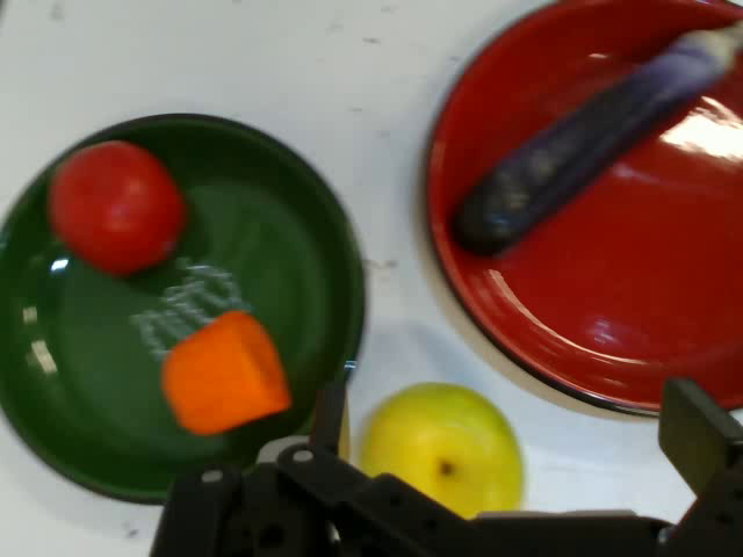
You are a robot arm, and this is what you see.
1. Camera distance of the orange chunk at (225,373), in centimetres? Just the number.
35.3
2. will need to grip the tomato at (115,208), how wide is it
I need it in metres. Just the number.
0.069
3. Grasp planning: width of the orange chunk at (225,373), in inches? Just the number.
2.6
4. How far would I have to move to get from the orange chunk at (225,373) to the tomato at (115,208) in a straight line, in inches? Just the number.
4.2
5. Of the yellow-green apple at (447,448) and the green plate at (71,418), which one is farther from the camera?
green plate
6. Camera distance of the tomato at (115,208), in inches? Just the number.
14.7
